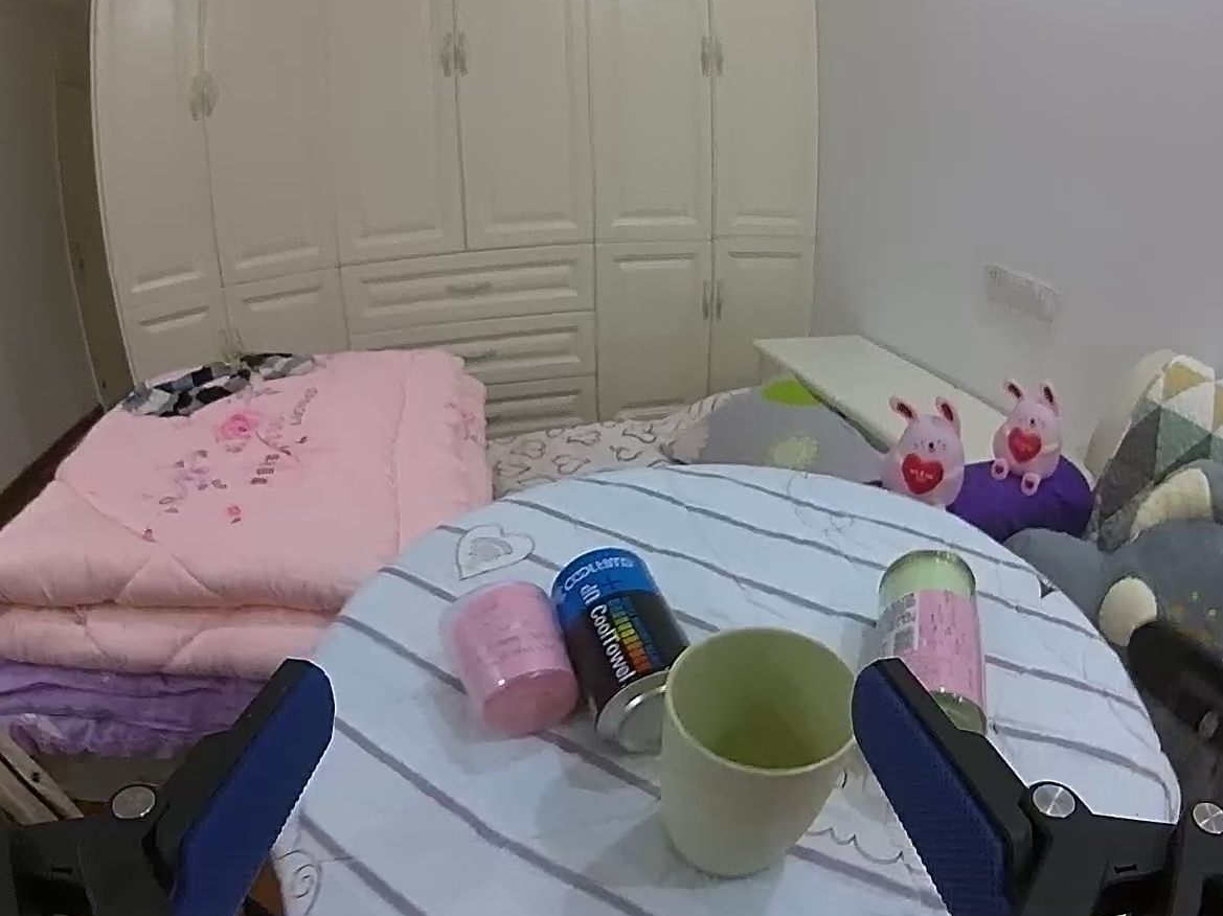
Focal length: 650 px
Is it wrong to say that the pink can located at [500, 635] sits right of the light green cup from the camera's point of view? yes
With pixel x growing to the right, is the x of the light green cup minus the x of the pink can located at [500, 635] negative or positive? positive
